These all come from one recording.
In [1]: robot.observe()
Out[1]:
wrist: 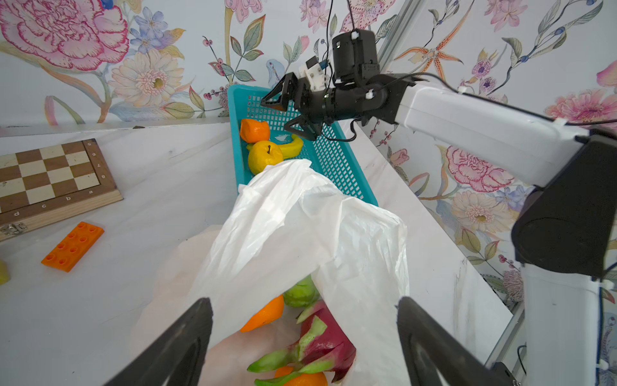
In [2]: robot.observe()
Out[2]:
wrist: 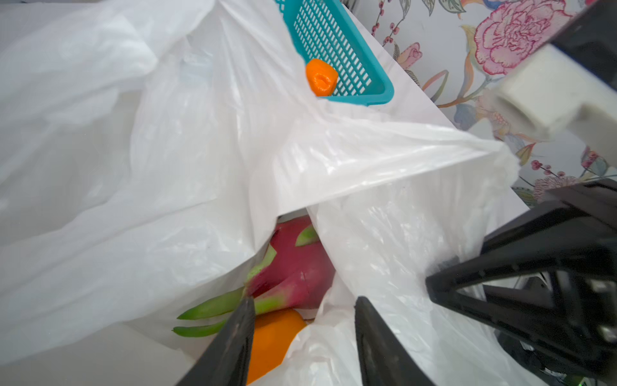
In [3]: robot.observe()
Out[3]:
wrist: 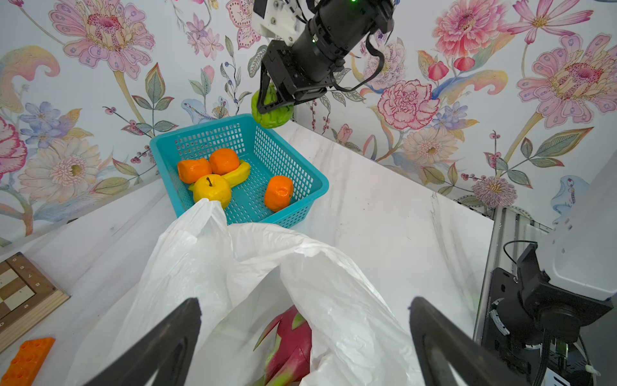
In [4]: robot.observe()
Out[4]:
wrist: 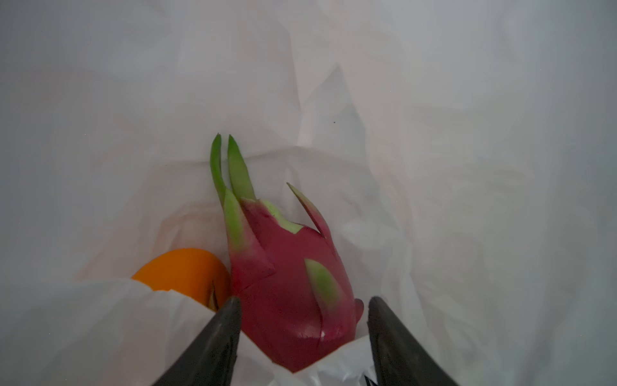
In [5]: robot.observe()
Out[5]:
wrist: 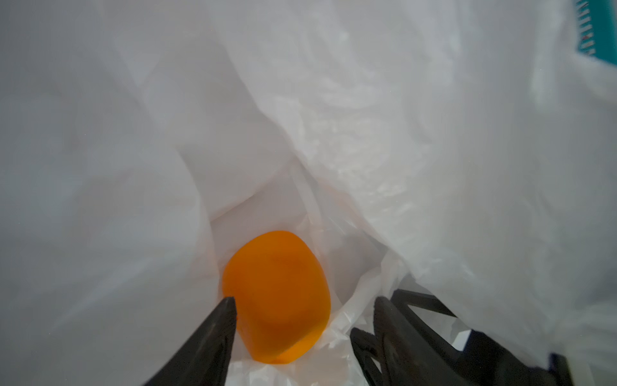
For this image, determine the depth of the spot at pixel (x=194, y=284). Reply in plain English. Roughly 6.5 inches.
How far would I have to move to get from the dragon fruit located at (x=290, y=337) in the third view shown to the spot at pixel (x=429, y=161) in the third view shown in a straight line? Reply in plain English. They're about 23.0 inches apart.
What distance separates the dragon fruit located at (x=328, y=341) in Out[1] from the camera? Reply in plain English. It's 10.8 inches away.
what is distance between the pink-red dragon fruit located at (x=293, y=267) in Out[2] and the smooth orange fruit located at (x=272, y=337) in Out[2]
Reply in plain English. Best guess: 2.0 inches.
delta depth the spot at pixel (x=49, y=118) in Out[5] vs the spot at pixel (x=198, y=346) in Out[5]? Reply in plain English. The spot at pixel (x=49, y=118) in Out[5] is farther by 3.4 inches.
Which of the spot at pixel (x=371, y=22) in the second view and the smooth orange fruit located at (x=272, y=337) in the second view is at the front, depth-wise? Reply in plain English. The nearer one is the smooth orange fruit located at (x=272, y=337) in the second view.
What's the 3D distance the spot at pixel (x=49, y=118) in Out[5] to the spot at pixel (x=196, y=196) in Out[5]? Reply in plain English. Estimated: 4.3 inches.
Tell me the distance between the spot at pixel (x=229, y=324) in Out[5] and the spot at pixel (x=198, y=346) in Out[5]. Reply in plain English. Roughly 0.9 inches in a straight line.
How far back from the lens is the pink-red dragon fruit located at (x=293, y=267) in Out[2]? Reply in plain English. 7.2 inches.
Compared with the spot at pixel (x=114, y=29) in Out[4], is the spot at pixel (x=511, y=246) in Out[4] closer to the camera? No
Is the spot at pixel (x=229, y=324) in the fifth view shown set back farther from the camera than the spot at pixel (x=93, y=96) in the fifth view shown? No
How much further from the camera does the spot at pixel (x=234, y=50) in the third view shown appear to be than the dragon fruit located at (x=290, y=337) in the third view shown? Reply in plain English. That's about 13.8 inches.
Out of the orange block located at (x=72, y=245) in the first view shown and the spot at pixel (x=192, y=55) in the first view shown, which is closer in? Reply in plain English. I'd say the orange block located at (x=72, y=245) in the first view shown.
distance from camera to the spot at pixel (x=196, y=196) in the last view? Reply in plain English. It's roughly 6.9 inches from the lens.
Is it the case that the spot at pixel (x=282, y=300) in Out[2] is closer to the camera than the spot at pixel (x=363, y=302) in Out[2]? No
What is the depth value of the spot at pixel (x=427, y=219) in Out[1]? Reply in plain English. Roughly 24.1 inches.
